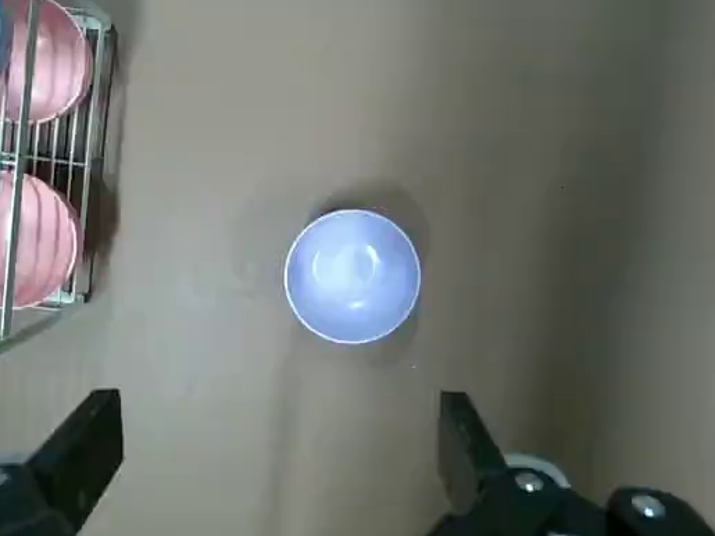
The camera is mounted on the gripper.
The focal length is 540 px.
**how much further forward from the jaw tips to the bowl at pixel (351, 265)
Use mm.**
~432 mm.

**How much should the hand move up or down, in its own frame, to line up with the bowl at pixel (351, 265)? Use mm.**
Down 48 mm.

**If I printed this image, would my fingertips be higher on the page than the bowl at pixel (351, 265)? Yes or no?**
No.

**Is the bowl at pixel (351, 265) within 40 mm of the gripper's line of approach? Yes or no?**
No.

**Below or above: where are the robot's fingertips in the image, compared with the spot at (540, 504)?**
Above.

